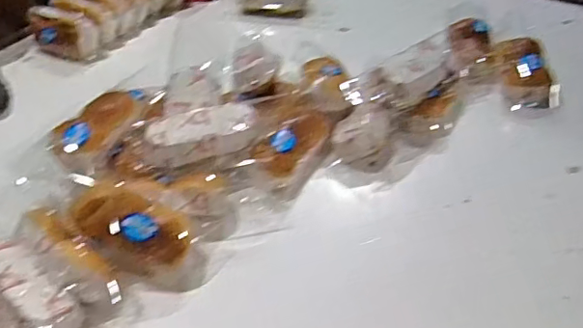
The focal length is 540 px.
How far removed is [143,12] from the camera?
1062 mm

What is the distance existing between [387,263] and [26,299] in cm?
39.1

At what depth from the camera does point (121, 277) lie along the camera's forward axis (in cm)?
58.9

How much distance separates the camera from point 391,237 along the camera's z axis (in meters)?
0.661

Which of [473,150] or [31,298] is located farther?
[473,150]

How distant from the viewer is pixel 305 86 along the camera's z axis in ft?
2.610

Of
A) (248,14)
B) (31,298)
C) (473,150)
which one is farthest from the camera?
(248,14)

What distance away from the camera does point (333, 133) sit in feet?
2.460

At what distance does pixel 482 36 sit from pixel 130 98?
0.572 metres

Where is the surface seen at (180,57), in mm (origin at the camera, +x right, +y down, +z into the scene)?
(-168, -161, 818)

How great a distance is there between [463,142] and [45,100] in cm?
65.3

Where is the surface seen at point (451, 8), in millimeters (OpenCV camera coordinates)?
(300, -293, 1020)

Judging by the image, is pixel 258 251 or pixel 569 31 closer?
pixel 258 251

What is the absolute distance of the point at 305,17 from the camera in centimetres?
105.3

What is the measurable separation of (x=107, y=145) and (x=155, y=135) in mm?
71

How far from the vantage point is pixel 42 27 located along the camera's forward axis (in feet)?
3.222

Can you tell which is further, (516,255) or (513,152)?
(513,152)

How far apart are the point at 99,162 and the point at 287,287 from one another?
272mm

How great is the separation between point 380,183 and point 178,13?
62.8 centimetres

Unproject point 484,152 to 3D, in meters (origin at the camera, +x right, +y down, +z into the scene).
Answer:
(0.272, -0.016, 0.767)

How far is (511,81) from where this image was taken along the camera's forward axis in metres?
0.848

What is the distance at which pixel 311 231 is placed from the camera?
654 millimetres

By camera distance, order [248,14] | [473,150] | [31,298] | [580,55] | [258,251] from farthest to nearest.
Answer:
[248,14]
[580,55]
[473,150]
[258,251]
[31,298]
